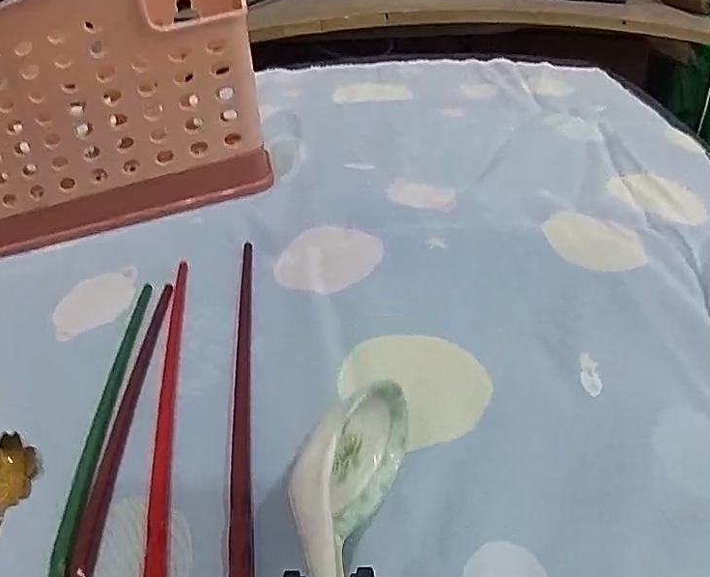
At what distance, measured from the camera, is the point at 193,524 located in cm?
16.9

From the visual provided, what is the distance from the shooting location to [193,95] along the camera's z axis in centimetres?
30.0

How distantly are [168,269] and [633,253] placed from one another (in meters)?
0.22

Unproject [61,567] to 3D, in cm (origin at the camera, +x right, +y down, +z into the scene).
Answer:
(-9.2, 8.2, 15.5)

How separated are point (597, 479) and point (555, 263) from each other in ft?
0.37

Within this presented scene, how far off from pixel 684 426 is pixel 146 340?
0.689ft

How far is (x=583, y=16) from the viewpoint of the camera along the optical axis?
635 mm

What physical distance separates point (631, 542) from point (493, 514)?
0.04 meters

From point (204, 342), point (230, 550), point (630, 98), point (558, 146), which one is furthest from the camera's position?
point (630, 98)

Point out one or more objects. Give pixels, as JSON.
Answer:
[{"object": "ceramic spoon", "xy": [349, 471]}]

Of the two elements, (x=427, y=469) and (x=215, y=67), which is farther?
(x=215, y=67)

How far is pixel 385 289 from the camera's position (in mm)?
249

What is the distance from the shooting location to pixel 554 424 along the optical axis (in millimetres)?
189

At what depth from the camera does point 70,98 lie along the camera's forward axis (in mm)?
279

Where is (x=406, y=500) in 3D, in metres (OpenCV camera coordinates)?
(0.016, 0.063, 0.171)

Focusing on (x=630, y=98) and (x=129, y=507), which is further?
(x=630, y=98)

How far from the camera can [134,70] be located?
11.07 inches

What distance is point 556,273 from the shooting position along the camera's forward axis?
0.25 m
